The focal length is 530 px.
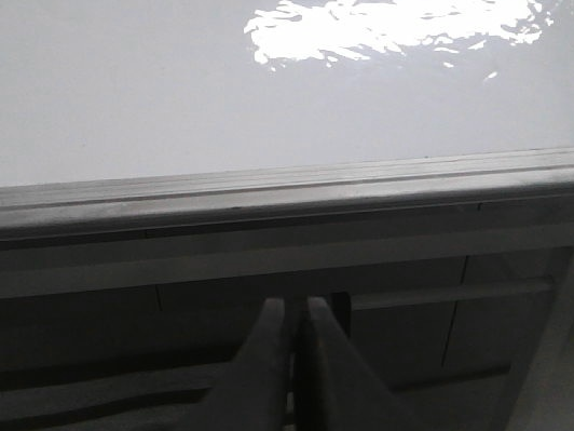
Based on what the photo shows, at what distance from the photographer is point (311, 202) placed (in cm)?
23.2

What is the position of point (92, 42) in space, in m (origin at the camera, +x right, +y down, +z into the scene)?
(-0.087, -0.078, 0.238)

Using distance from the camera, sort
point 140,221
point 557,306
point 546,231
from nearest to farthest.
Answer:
1. point 140,221
2. point 546,231
3. point 557,306

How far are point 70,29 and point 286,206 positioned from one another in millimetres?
126

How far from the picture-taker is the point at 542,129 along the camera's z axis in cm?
24.6

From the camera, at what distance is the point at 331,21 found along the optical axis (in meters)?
0.247

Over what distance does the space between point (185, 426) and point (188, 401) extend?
11.82 inches

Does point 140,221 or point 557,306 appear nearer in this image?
point 140,221

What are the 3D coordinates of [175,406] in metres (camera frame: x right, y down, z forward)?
(-0.072, 0.122, 0.353)

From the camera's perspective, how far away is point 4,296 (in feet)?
0.831

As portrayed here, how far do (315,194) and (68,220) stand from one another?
107 millimetres

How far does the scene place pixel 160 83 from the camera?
0.237m

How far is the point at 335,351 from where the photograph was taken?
0.297 feet

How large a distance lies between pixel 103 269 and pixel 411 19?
0.187 m

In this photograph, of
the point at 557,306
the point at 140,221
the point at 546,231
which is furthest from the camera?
the point at 557,306

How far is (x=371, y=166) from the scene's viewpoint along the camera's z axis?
0.238 metres

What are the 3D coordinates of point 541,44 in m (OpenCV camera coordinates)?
(0.122, -0.082, 0.253)

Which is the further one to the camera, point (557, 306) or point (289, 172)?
point (557, 306)

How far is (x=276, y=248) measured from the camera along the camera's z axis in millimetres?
250

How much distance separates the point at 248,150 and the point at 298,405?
0.488ft

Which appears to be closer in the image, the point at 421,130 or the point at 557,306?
the point at 421,130

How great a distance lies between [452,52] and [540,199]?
79mm

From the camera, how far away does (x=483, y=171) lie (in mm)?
241
